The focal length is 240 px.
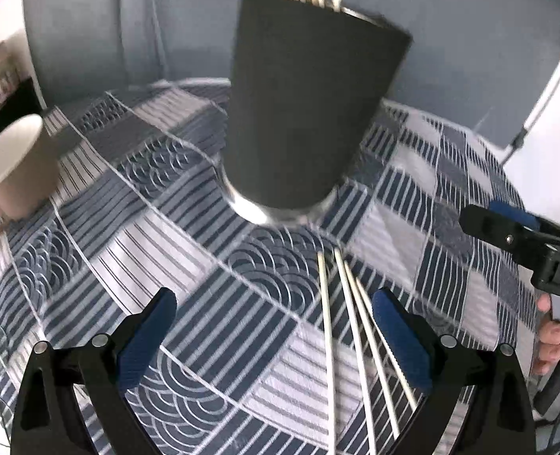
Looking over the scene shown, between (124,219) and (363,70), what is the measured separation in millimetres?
202

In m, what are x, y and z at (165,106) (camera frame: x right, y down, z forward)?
(-0.147, -0.155, 0.260)

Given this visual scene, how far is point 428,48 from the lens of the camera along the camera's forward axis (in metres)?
0.27

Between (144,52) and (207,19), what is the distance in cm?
10.0

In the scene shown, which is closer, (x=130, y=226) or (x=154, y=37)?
(x=130, y=226)

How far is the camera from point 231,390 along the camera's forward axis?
0.426 feet

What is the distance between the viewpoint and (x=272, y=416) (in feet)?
0.41

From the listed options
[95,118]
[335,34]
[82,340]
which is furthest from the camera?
[95,118]

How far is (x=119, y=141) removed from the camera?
21.6 cm

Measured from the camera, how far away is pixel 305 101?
116 mm

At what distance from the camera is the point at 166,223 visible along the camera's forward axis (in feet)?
0.59

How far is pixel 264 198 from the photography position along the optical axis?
18.9 cm

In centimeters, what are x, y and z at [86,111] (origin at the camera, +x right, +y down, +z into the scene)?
(-27.3, -16.3, 23.3)

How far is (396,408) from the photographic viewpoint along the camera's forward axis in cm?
13.6

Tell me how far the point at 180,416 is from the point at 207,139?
0.25 m

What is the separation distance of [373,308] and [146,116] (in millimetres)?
305

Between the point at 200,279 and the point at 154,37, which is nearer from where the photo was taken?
the point at 200,279
